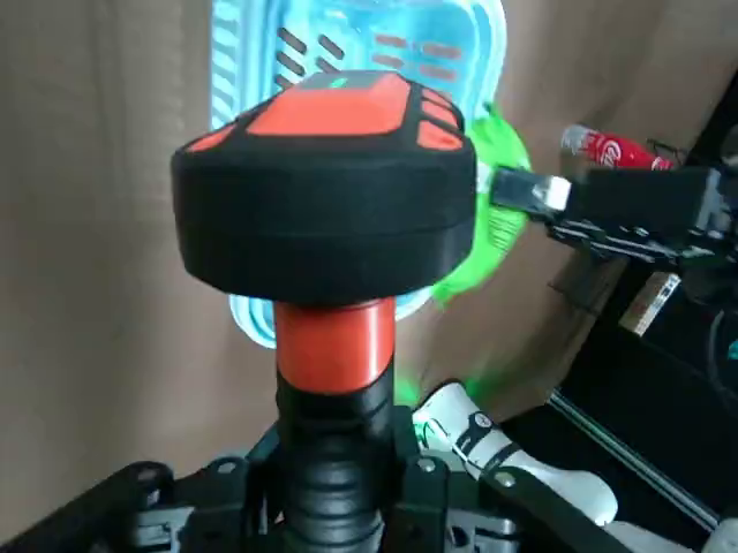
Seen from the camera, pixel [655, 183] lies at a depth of 27 cm.
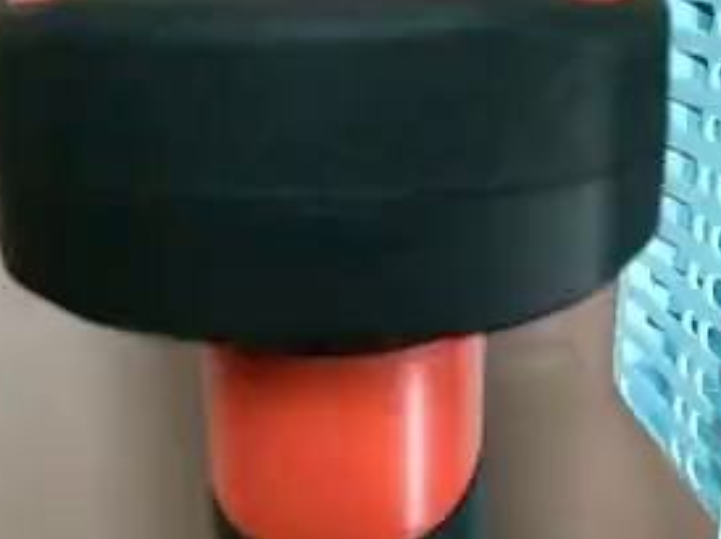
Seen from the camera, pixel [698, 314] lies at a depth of 38 cm.
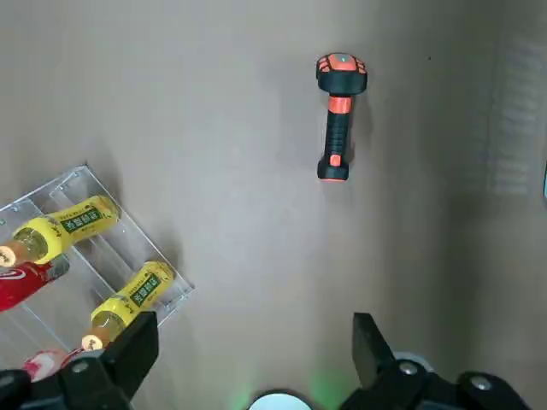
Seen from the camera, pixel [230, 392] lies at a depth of 71 cm.
